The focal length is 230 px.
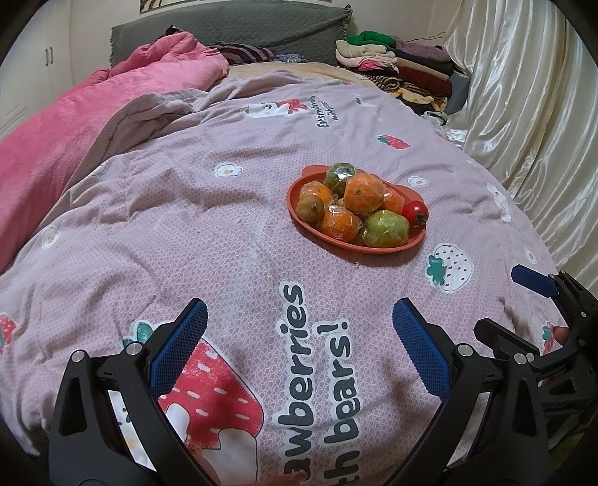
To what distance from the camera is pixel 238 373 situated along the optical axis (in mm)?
134

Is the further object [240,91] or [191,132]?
[240,91]

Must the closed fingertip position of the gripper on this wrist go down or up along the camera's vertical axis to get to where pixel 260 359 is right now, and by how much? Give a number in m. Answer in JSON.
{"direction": "down", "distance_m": 0.049}

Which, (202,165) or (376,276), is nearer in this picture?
(376,276)

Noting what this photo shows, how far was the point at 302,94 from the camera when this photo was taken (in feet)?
1.881

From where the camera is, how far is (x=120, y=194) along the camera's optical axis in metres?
0.217

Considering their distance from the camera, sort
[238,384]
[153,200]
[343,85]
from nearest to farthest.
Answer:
[238,384] → [153,200] → [343,85]

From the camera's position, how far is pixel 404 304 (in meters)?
0.099

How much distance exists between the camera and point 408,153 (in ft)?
1.189

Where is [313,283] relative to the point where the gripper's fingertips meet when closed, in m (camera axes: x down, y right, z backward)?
(0.003, 0.013, -0.060)

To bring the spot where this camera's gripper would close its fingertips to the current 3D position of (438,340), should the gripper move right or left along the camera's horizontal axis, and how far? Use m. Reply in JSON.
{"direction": "right", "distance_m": 0.054}

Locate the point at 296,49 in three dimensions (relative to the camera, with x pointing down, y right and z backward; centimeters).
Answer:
(-155.4, -1.9, -142.0)

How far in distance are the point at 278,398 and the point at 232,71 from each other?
4.362 feet

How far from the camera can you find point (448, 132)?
111.4 cm

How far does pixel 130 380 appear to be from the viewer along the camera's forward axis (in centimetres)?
4.7

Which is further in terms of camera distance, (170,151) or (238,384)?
(170,151)

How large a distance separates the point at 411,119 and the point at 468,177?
32.5 cm

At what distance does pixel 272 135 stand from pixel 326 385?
0.337m

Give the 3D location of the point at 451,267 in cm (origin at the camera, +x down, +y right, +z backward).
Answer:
(3.1, 16.8, -21.3)

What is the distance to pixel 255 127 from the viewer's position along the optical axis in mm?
359

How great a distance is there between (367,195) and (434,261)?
0.343 ft

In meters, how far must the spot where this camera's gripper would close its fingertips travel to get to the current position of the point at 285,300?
0.049

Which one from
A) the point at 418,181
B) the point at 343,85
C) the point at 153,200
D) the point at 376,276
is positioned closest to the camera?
the point at 376,276

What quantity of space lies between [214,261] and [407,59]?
1.897 metres

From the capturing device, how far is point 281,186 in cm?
27.0

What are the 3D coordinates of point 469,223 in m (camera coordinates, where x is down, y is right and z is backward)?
(-0.024, 0.254, -0.272)

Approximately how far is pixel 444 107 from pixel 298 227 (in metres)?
1.863
